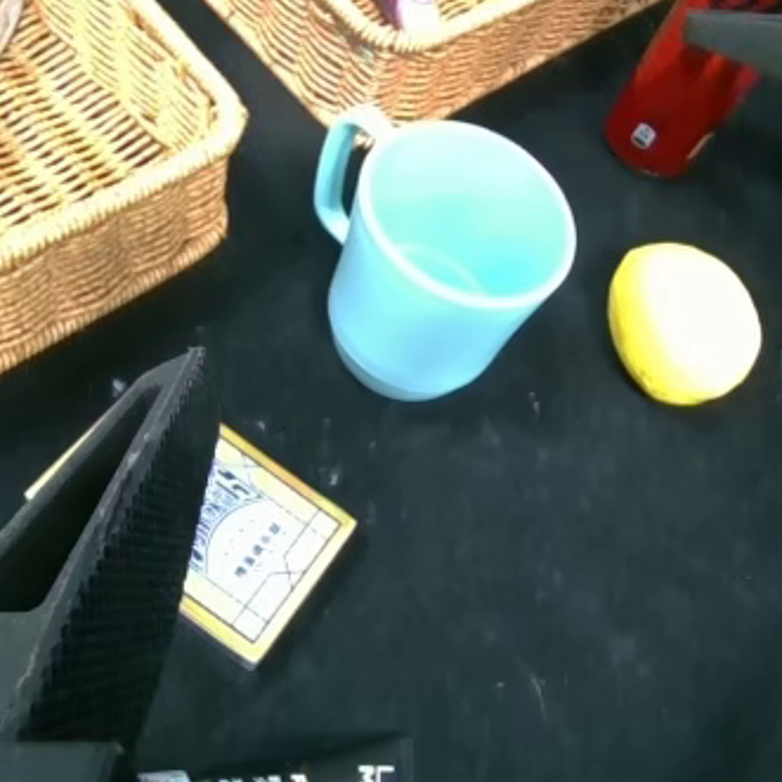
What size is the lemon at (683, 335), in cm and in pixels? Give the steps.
Physical size ≈ 7.2 cm
Endpoints: (683, 246), (683, 402)
Apparent size = 402 − 246 = 156 px
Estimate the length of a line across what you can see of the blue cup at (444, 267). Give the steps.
Physical size ≈ 10.6 cm
Endpoints: (444, 121), (444, 393)
Apparent size = 393 − 121 = 272 px
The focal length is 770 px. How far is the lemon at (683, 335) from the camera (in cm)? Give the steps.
Distance from the camera = focal length × physical size / apparent size = 770 × 7.2 / 156 = 35.5 cm
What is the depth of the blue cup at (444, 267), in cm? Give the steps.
Distance from the camera = focal length × physical size / apparent size = 770 × 10.6 / 272 = 30.0 cm
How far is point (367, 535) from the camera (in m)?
0.300
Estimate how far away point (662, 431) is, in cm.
36.4
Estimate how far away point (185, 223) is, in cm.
30.4
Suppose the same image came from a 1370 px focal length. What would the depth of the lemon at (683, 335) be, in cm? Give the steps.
Distance from the camera = focal length × physical size / apparent size = 1370 × 7.2 / 156 = 63.2 cm
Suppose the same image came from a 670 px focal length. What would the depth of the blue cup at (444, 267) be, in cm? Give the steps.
Distance from the camera = focal length × physical size / apparent size = 670 × 10.6 / 272 = 26.1 cm
